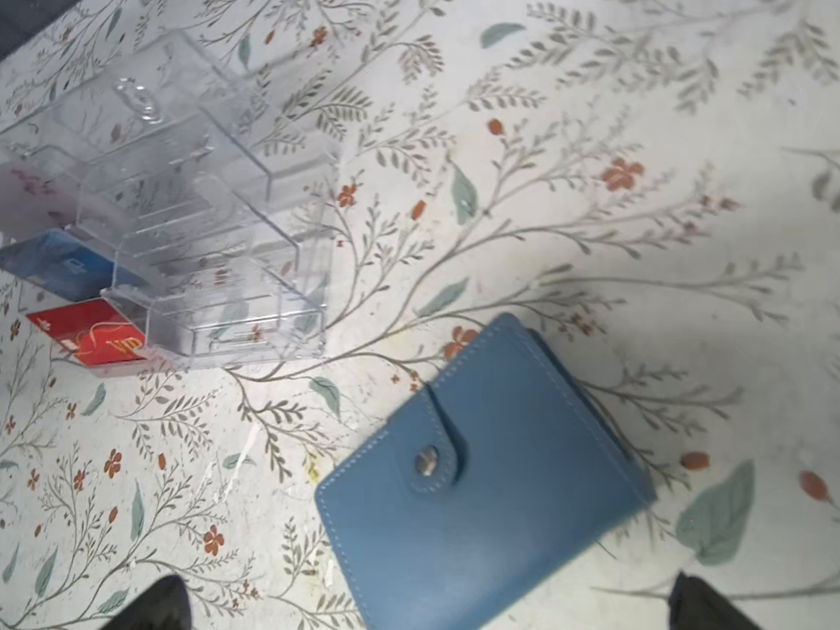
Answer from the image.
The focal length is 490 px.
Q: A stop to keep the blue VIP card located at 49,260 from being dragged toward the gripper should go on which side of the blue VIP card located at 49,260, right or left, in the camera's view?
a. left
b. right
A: b
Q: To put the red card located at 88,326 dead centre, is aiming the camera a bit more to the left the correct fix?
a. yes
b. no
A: a
